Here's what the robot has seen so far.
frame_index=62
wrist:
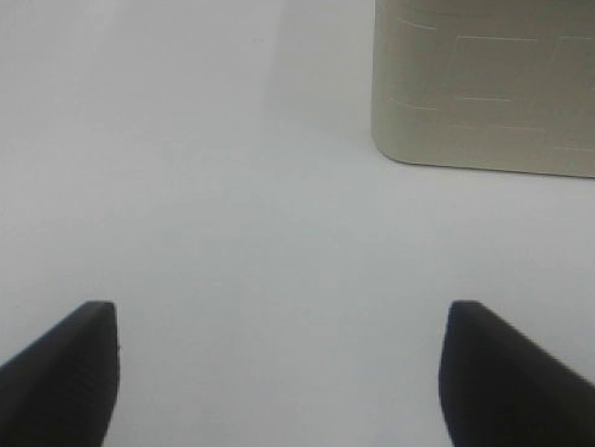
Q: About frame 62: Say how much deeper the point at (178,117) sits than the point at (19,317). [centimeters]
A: roughly 10.7 centimetres
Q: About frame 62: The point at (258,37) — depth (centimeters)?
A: roughly 56.3 centimetres
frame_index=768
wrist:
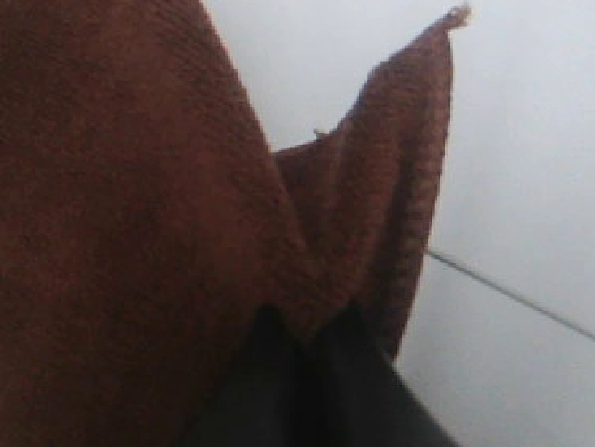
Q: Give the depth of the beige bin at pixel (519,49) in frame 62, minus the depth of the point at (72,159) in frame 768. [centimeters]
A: 21.3 centimetres
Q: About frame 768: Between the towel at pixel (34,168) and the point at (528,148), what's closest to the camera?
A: the towel at pixel (34,168)
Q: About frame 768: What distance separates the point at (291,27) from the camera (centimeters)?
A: roughly 26.9 centimetres
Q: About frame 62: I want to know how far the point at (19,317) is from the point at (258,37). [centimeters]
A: roughly 32.3 centimetres
